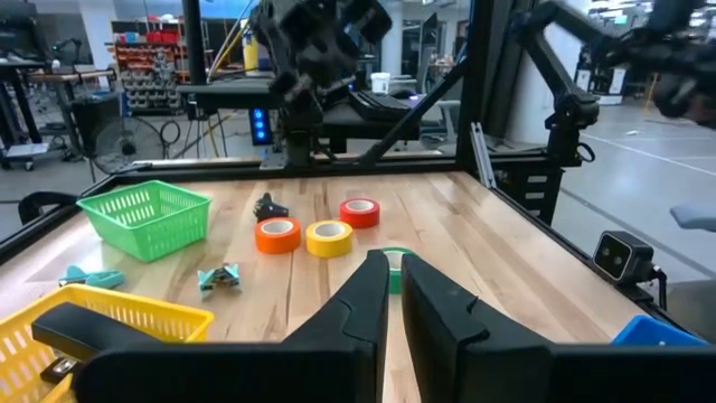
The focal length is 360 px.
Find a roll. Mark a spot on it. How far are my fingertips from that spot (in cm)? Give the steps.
Where the fingertips would meet: at (394, 268), depth ≈ 11.0 cm
Roll: at (329, 242), depth ≈ 46.1 cm
Forward = object depth − fingertip depth = 46.1 − 11.0 = 35.1 cm
Right of the fingertips ≈ -5.0 cm
Down from the fingertips ≈ 2.8 cm
Distance = √(forward² + right² + down²) = √(35.1² + (-5.0)² + 2.8²) = 35.6 cm
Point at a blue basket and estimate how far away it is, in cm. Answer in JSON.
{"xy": [647, 331], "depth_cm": 25.9}
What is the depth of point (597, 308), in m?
0.383
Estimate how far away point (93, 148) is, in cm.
253.4
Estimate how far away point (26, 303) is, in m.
0.375
